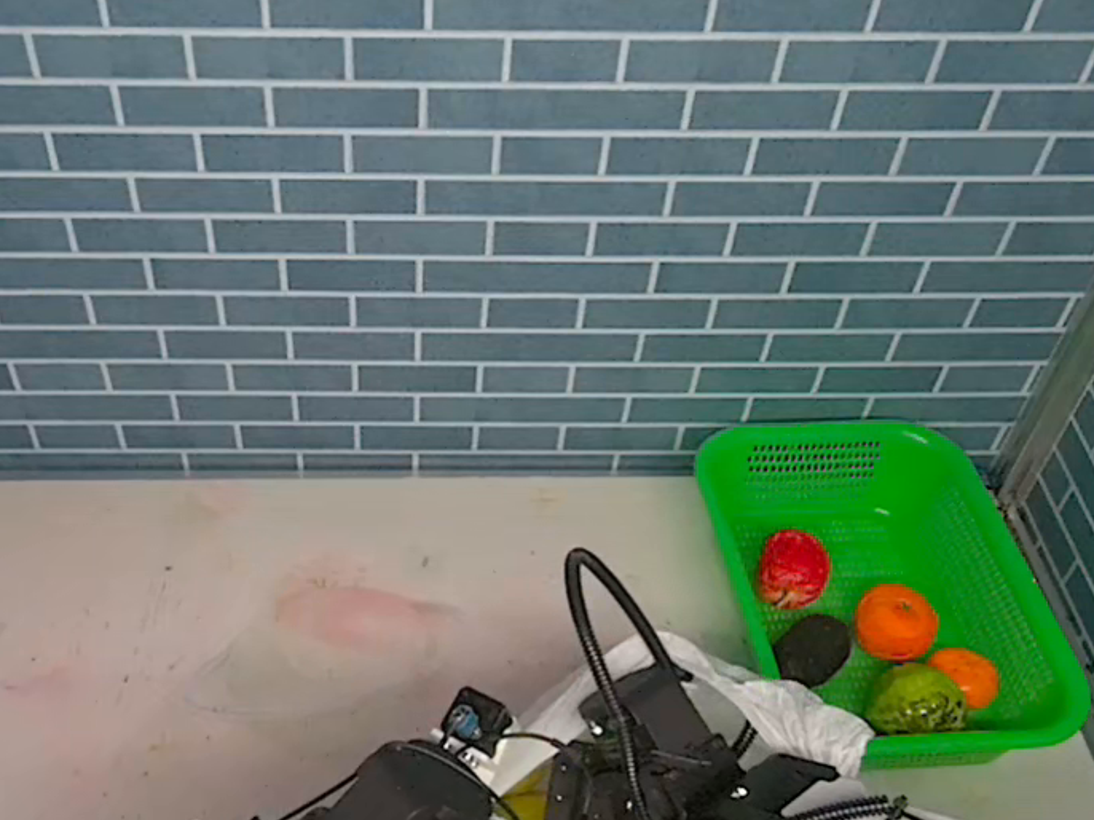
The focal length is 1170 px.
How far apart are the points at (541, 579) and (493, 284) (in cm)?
28.9
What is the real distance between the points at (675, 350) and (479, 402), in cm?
20.3
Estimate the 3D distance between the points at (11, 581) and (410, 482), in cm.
42.1
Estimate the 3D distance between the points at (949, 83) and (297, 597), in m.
0.714
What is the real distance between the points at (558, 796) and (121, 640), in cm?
47.7
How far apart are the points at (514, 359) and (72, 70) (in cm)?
47.7
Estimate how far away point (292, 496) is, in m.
1.242
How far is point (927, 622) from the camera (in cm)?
106.4
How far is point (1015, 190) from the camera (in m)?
1.027
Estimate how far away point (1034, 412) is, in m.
1.201
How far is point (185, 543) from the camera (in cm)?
119.1
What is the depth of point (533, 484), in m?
1.243
